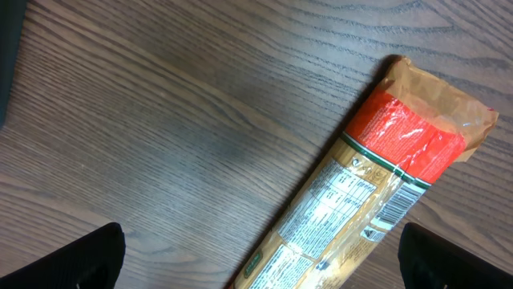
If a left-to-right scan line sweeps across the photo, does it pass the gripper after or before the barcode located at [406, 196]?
before
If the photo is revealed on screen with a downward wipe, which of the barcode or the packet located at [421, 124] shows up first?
the packet
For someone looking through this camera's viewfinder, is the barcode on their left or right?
right
